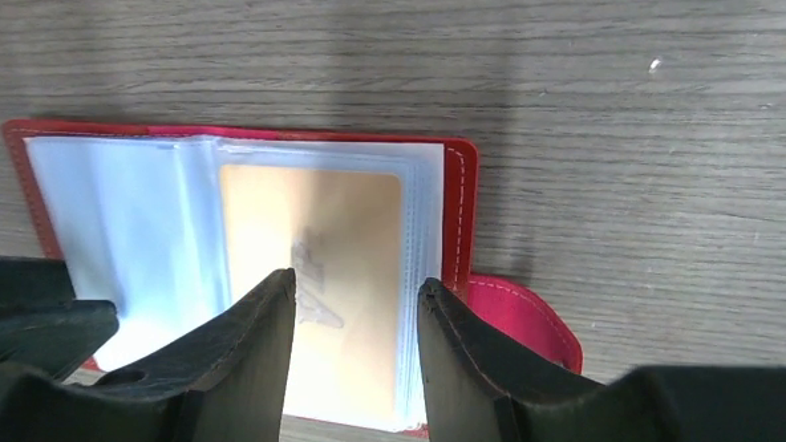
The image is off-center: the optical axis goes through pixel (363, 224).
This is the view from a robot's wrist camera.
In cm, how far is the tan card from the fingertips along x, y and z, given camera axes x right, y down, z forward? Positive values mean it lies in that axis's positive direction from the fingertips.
(-0.7, -1.8, 0.5)
